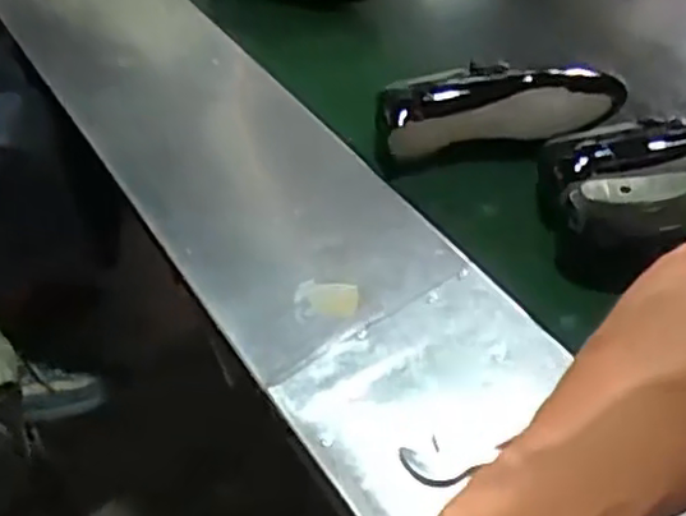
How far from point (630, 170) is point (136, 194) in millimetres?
509

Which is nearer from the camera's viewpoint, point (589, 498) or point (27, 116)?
point (589, 498)

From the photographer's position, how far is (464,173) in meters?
0.92

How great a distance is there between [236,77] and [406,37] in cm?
34.8

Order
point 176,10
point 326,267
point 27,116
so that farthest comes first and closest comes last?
point 176,10 → point 27,116 → point 326,267

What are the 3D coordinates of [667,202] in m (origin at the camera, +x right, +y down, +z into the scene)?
(0.285, -0.048, 0.727)

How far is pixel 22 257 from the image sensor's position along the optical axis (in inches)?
45.33

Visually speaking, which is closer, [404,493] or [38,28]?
[404,493]

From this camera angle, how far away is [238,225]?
2.845 ft

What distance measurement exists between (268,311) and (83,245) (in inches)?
20.80

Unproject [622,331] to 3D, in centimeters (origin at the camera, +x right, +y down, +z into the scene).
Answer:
(11.8, 3.1, 35.4)

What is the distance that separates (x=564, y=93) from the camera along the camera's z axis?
2.856ft

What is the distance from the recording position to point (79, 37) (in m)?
1.20

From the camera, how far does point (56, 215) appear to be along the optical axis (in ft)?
3.76

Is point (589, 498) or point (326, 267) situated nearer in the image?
point (589, 498)

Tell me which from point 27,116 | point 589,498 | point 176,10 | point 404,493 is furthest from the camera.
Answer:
point 176,10

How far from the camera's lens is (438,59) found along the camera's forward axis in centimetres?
129.2

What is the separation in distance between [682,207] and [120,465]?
3.168 ft

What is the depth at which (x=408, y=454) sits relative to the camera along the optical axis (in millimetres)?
664

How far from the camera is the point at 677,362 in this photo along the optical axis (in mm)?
337

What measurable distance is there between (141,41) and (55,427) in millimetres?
576

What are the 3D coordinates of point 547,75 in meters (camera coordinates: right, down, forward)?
(0.213, -0.190, 0.865)

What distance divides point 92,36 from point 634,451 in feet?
3.51
